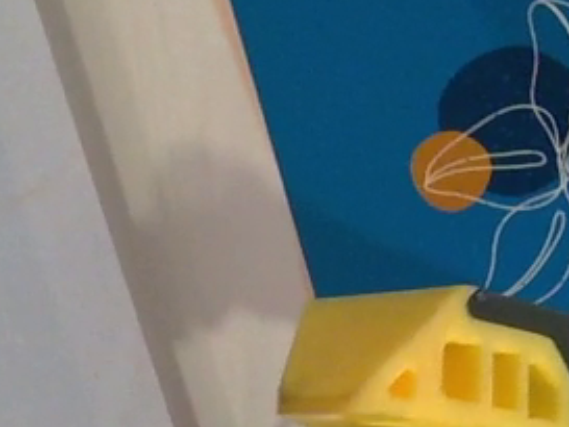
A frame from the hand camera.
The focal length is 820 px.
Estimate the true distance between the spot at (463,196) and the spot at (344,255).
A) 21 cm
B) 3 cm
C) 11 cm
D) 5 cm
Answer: C)
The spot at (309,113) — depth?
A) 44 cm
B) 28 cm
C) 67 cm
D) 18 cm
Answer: C)
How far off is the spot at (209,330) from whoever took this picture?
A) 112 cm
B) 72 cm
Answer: B)
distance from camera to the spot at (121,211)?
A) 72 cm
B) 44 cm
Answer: A)
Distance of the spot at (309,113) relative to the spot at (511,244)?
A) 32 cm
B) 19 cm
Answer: B)
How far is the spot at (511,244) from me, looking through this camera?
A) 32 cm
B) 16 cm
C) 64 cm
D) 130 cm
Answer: C)
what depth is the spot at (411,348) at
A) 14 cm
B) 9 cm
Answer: A)
